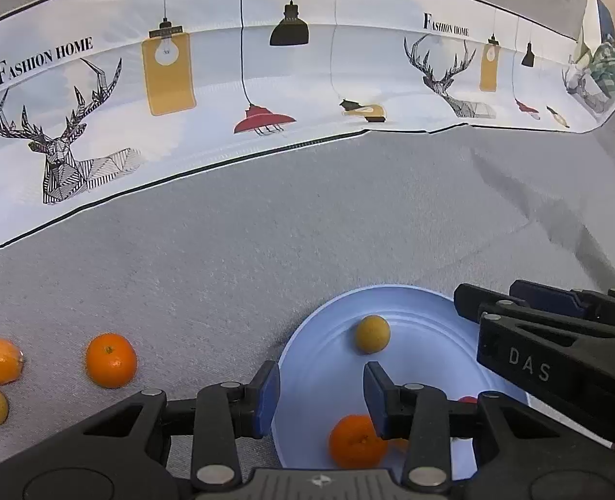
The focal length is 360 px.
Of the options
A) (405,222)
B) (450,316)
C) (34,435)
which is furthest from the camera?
(405,222)

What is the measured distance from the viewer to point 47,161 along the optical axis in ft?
1.121

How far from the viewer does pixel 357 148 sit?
0.427 meters

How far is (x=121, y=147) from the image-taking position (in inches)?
14.66

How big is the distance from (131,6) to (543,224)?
58.8 cm

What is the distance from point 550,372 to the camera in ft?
0.302

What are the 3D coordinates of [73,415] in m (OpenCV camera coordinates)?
(-0.171, 0.113, 0.200)

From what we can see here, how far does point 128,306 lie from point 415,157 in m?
0.369

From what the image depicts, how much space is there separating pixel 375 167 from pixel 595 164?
0.610 meters

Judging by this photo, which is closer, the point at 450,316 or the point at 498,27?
the point at 450,316

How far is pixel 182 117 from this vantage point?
0.414 m

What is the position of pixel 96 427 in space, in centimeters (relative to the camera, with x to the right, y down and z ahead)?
(-5.2, 4.1, 6.8)

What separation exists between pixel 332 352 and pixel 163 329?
0.429 ft

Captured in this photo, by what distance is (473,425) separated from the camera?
3.24 inches

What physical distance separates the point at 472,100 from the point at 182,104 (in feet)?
1.740

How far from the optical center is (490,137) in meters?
0.531

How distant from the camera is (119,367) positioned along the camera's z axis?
213 mm

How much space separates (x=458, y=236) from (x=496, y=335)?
10.41 inches

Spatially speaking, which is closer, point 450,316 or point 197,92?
point 450,316

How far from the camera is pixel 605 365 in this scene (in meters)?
0.074

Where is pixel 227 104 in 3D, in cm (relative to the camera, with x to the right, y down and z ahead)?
(-10.6, -19.3, 44.0)

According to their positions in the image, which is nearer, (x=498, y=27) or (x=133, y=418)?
(x=133, y=418)

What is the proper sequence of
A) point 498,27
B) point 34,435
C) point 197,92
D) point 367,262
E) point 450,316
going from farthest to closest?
1. point 498,27
2. point 197,92
3. point 367,262
4. point 450,316
5. point 34,435
